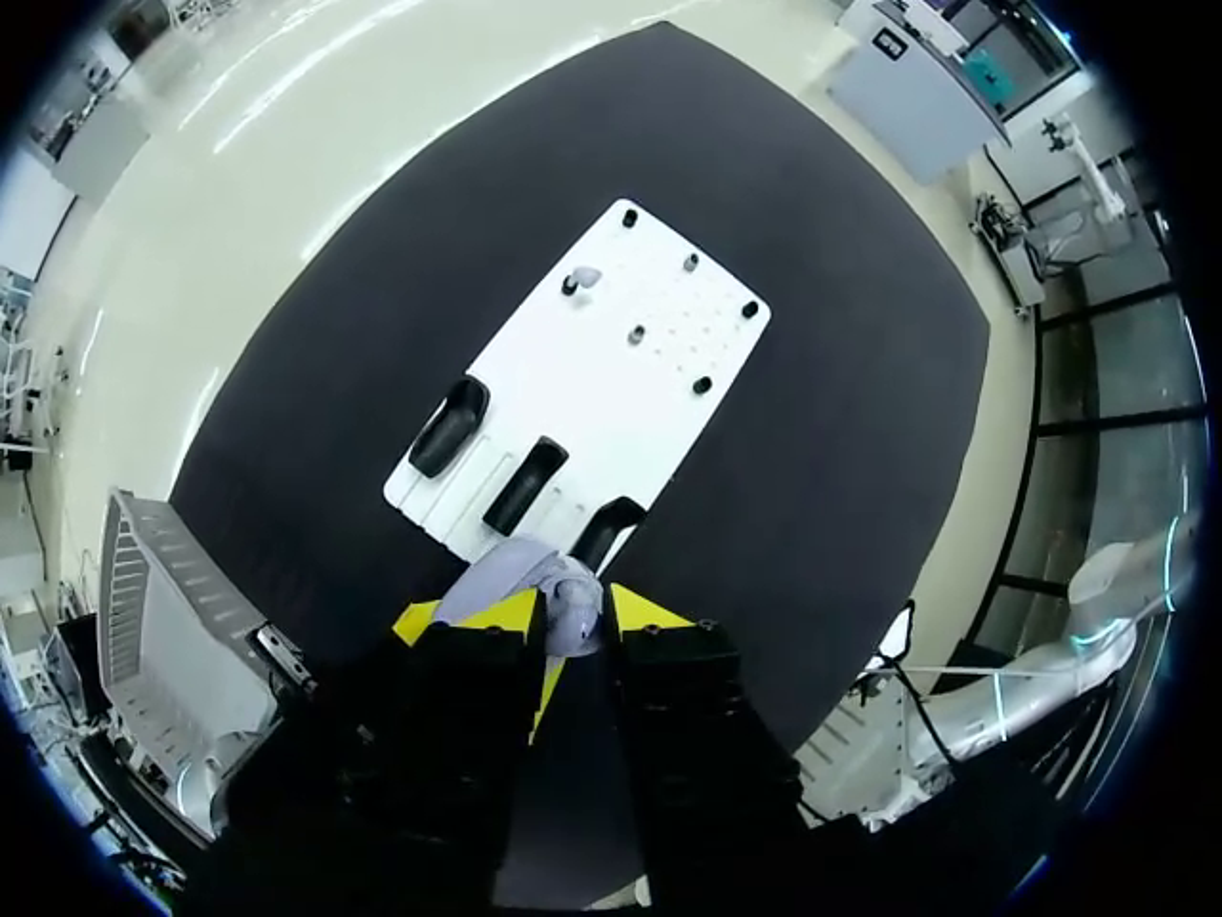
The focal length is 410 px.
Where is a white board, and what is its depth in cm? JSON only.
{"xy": [566, 373], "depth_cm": 27.6}
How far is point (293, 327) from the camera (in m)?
0.257
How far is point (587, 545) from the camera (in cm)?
25.3
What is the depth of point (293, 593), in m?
0.246
